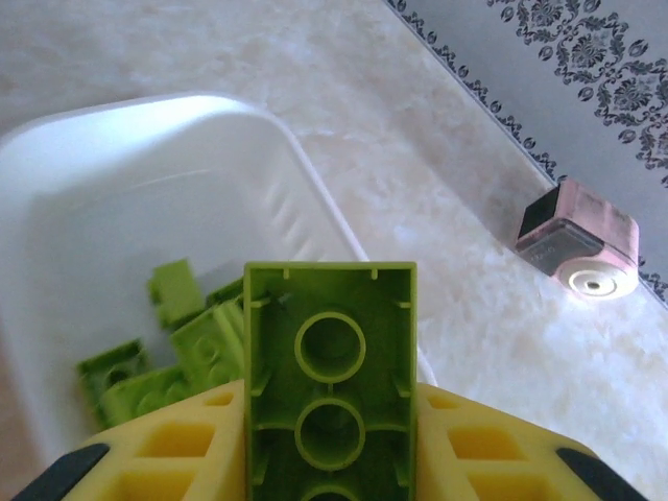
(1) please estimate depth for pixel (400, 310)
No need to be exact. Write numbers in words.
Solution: Eight centimetres
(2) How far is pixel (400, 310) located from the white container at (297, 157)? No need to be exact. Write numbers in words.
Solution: Eighteen centimetres
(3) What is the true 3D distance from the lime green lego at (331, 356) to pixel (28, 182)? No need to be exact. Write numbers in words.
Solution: Twenty centimetres
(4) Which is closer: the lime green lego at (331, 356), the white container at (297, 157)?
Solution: The lime green lego
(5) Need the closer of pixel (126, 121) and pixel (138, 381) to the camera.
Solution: Pixel (138, 381)
